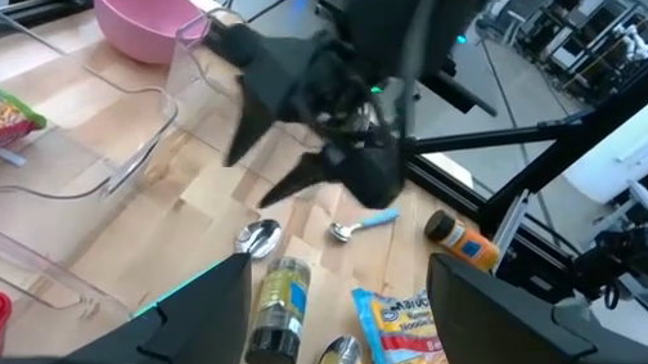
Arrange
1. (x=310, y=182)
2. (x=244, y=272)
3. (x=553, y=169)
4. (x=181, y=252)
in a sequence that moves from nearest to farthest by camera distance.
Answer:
(x=244, y=272) < (x=310, y=182) < (x=181, y=252) < (x=553, y=169)

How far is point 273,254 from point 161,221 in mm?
124

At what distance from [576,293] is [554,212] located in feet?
9.881

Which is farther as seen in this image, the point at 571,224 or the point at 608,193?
the point at 608,193

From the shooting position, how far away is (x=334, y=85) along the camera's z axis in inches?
10.87

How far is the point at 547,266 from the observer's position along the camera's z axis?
79.5 centimetres

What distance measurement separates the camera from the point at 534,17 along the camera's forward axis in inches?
192.25

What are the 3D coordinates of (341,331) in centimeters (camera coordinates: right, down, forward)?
(1.8, 15.8, 43.7)

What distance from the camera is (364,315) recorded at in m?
0.430

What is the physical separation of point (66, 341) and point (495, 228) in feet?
2.232

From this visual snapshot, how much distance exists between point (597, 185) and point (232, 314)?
4692 millimetres

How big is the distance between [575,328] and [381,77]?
245mm

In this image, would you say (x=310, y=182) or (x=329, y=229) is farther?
(x=329, y=229)

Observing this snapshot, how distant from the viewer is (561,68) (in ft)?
16.184

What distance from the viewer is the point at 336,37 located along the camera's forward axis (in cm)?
28.8

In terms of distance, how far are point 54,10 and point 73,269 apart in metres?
0.383

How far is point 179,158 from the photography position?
48.3 cm

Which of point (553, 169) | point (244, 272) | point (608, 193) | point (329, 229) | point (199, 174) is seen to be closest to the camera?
point (244, 272)

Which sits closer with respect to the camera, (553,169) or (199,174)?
(199,174)

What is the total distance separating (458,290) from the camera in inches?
3.53

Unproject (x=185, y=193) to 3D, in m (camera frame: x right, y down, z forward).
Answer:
(-0.152, 0.013, 0.452)

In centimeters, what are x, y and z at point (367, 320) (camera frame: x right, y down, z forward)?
(4.4, 14.4, 42.8)

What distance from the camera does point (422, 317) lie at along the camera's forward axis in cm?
45.7
